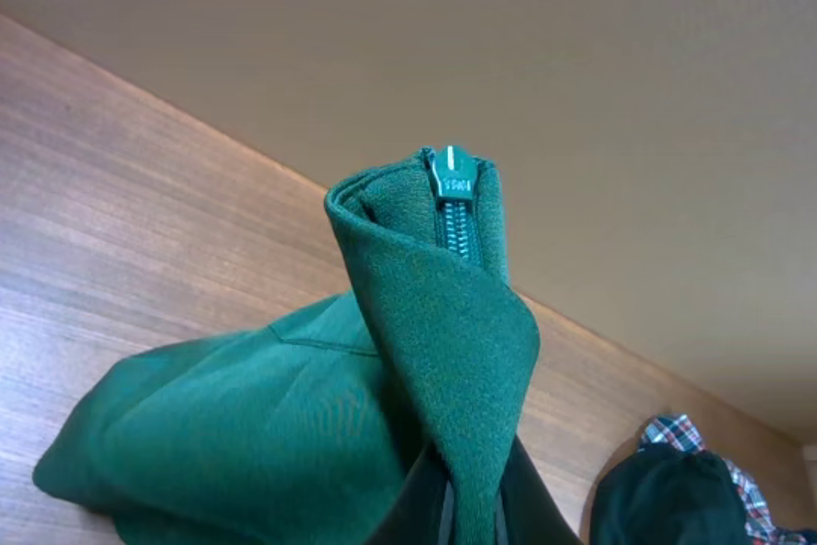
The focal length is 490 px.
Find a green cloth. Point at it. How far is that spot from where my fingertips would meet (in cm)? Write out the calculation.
Where the fingertips would meet: at (473, 447), depth ≈ 9.5 cm
Green cloth: at (667, 501), depth ≈ 63.0 cm
Ahead = object depth - fingertip depth = 63.0 - 9.5 = 53.5 cm
Right of the fingertips ≈ 24.5 cm
Down from the fingertips ≈ 26.1 cm
Straight-line distance = sqrt(ahead^2 + right^2 + down^2) = sqrt(53.5^2 + 24.5^2 + 26.1^2) = 64.4 cm
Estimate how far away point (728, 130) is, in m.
0.465
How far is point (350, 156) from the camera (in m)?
0.576
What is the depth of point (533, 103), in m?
0.478
